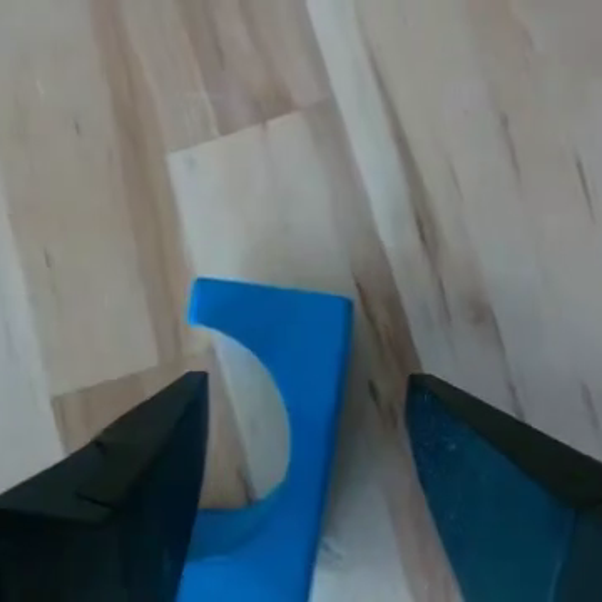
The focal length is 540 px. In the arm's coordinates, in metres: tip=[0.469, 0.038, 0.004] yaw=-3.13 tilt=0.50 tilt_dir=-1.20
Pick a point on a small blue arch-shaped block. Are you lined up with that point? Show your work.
Small blue arch-shaped block: pixel (251, 561)
Spot straight below the gripper: (318, 400)
Gap right in the image ≈ -0.009 m
Gap up in the image ≈ -0.027 m
Image right, in the arm's axes = (cos(yaw), sin(yaw)) = (cos(-3.13), sin(-3.13)) = (-1.000, -0.012)
Image up, in the arm's axes = (-sin(yaw), cos(yaw)) = (0.012, -1.000)
Move = gap right * image right + gap up * image up = -0.009 * (-1.000, -0.012) + (-0.027) * (0.012, -1.000) = (0.009, 0.027) m
Target = tip + move = (0.469, 0.038) + (0.009, 0.027) = (0.478, 0.065) m
Length of the move = sqrt(0.009^2 + 0.027^2) = 0.028 m
Lined up (within 0.02 m)? 0.028 >= 0.02, so no
